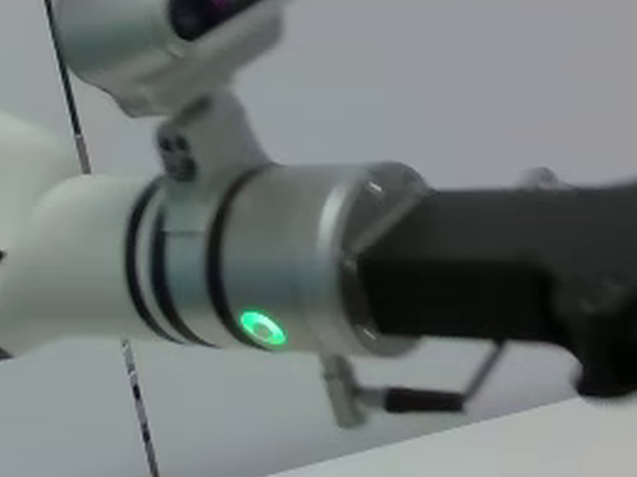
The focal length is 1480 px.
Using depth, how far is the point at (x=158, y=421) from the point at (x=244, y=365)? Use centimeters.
6.0 cm
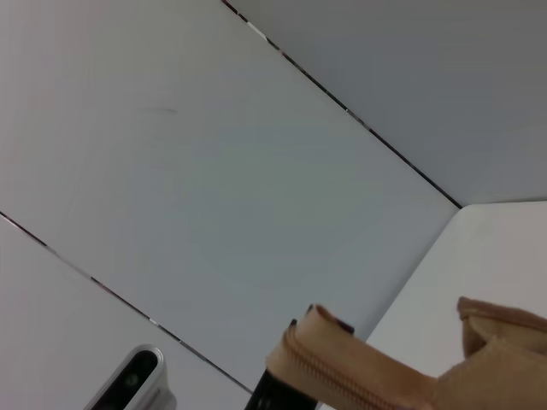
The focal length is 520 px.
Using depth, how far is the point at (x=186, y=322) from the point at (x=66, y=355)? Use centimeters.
15.7 cm
